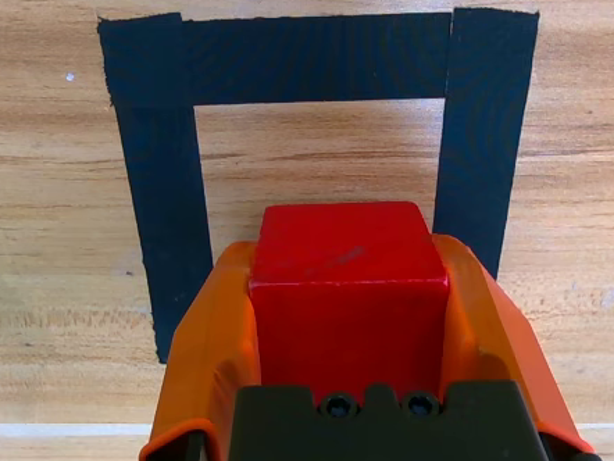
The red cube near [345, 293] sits 11.2 centimetres from the camera.
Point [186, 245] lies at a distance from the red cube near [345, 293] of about 6.0 centimetres.
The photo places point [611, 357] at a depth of 17.1 centimetres.
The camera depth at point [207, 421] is 8.8 centimetres.
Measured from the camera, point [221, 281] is 11.9 centimetres away.
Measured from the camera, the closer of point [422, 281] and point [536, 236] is point [422, 281].
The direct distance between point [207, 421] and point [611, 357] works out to 13.9 centimetres.
